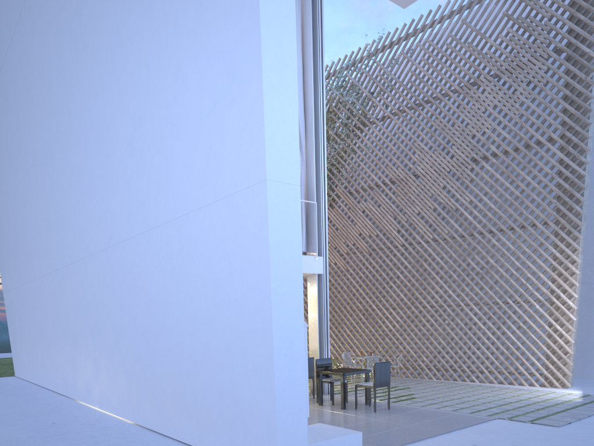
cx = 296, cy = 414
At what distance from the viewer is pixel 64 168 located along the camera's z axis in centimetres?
434

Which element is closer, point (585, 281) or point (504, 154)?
point (504, 154)

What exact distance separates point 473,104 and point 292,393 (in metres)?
4.77

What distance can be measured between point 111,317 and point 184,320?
136 centimetres

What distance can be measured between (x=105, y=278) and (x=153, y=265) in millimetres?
1000

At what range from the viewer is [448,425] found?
3405mm

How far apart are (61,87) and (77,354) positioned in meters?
2.34

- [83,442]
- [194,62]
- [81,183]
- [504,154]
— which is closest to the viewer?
[194,62]

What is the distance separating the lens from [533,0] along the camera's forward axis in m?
4.61

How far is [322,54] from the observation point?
446cm

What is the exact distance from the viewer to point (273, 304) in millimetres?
2201

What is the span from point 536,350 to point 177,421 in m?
3.93

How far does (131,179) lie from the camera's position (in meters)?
3.22

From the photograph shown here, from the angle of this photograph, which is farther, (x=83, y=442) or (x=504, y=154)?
(x=504, y=154)

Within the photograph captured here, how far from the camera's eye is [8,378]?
7832mm

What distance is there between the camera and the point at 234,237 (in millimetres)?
2357

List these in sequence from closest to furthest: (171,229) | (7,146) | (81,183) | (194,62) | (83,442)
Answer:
1. (194,62)
2. (171,229)
3. (83,442)
4. (81,183)
5. (7,146)

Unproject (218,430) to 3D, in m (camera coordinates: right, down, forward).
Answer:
(-0.45, 0.09, 2.77)

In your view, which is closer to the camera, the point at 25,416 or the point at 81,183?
the point at 81,183

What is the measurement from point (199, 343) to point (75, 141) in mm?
2568

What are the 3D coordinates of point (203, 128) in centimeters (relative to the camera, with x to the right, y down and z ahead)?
(-48, -146, 243)

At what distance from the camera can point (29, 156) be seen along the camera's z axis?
5.28 metres

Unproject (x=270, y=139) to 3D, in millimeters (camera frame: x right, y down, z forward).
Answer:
(-115, -1198, 2079)
